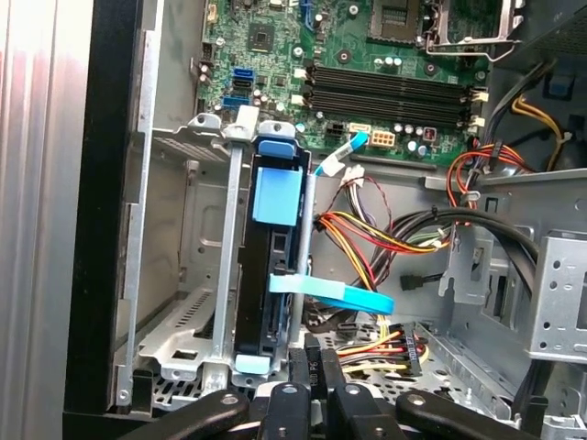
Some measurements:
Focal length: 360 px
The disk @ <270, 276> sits 18.2 centimeters from the camera.
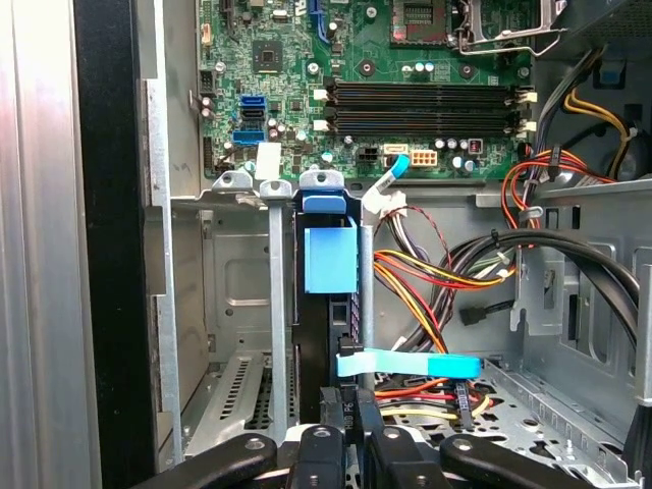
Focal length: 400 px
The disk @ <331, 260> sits 16.1 centimeters from the camera.
